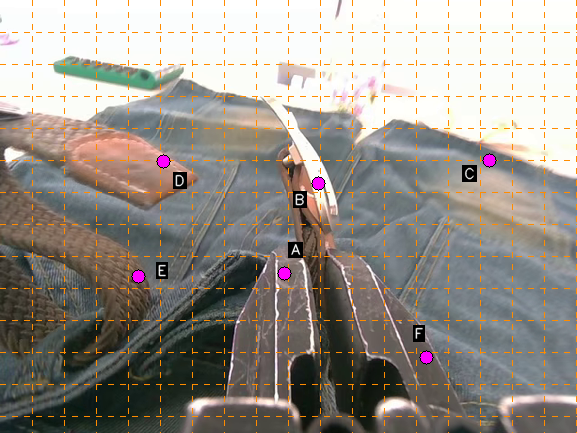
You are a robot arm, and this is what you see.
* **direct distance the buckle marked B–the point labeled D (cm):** 5.3
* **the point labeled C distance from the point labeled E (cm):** 42.4
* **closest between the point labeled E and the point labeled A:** point labeled A
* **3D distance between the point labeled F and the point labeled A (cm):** 3.2
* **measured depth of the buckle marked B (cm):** 10.5
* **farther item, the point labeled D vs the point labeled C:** point labeled C
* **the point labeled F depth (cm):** 6.1
